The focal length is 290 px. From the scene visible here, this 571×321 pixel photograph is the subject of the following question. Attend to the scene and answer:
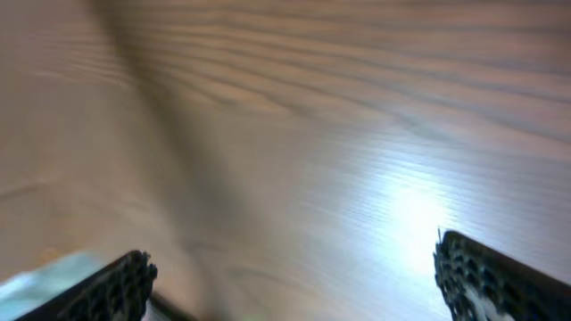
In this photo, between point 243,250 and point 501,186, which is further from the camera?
point 243,250

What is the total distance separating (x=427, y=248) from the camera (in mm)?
200

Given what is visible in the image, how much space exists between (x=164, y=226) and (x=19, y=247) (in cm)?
49.6

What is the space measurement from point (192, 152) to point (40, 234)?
62.9 centimetres

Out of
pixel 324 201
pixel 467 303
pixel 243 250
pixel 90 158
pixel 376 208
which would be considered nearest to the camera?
pixel 467 303

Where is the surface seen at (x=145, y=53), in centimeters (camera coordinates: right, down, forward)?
(-14.9, -11.5, 31.3)

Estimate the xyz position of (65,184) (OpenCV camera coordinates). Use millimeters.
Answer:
(-504, 58, 665)

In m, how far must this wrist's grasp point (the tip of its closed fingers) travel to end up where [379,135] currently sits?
0.128

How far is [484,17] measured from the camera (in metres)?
0.141

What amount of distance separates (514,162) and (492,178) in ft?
0.046

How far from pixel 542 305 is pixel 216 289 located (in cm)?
40.9

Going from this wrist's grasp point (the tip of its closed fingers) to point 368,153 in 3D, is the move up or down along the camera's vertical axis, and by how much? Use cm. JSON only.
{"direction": "up", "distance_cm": 3.9}

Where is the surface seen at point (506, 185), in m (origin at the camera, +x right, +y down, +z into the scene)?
(0.125, 0.014, 0.160)

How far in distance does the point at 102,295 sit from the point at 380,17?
0.183m

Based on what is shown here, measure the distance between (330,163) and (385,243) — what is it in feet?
0.242

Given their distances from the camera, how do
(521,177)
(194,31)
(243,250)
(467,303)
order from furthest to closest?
(243,250)
(194,31)
(521,177)
(467,303)

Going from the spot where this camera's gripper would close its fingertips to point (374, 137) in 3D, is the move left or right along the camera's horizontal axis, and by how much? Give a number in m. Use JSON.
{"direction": "right", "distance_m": 0.062}

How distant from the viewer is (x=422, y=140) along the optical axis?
178 millimetres

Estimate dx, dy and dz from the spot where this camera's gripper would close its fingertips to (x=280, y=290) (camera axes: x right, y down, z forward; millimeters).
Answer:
(-2, 110, 224)

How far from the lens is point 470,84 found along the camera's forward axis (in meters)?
0.154

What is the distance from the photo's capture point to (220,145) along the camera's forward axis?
292 millimetres

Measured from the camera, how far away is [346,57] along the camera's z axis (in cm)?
18.8

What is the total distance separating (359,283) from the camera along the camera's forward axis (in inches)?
9.74

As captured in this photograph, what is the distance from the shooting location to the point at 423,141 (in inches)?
6.99

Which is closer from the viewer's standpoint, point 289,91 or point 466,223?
point 466,223

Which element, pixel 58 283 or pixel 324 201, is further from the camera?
pixel 58 283

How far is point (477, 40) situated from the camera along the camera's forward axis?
5.73 inches
